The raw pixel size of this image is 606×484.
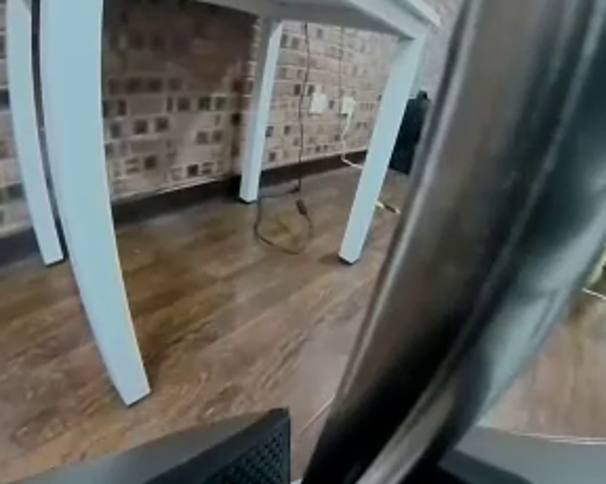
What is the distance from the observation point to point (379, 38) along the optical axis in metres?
1.607

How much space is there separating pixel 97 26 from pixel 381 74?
1903mm

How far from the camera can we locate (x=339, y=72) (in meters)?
1.502

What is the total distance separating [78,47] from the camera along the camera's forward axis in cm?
23.4

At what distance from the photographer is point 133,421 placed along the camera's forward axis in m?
0.494

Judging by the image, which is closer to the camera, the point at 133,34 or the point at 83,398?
the point at 83,398

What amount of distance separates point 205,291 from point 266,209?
557mm

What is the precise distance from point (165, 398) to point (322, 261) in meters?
0.638

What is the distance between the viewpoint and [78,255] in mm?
340

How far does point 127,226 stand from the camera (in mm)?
1020

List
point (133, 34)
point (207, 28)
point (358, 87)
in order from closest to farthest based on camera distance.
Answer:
point (133, 34) → point (207, 28) → point (358, 87)

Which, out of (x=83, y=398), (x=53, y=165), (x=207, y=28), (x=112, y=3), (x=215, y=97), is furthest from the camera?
(x=215, y=97)

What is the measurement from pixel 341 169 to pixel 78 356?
169.7 cm

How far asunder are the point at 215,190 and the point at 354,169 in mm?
1041

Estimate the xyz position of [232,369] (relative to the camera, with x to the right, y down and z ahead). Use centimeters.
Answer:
(-15.1, 26.7, 63.7)

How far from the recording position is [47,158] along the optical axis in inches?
28.75

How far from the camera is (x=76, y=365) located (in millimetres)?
562

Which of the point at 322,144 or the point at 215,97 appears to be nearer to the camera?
the point at 215,97

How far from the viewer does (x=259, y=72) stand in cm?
104.6

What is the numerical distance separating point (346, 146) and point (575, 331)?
60.19 inches

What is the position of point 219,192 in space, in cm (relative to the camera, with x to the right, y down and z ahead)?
(-34.0, -20.2, 128.2)

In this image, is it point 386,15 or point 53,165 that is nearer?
point 53,165

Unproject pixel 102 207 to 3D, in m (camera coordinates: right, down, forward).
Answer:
(-0.225, -0.040, 0.328)
